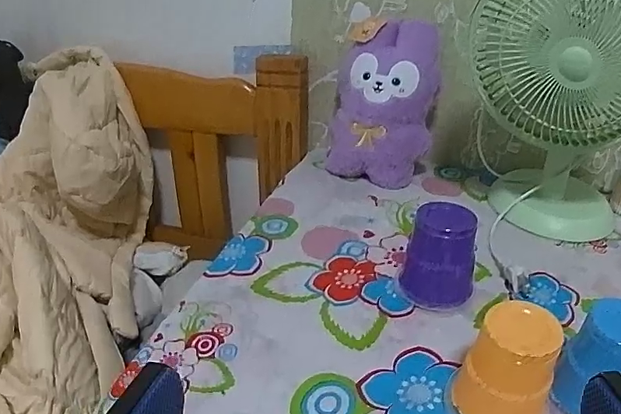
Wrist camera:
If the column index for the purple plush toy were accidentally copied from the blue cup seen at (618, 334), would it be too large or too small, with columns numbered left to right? too large
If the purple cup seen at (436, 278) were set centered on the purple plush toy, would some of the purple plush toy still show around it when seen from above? yes
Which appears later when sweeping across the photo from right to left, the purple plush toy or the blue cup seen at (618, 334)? the purple plush toy
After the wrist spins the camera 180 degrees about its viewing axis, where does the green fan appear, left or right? left
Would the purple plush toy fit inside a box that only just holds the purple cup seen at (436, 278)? no
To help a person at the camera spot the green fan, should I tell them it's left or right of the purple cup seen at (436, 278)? right
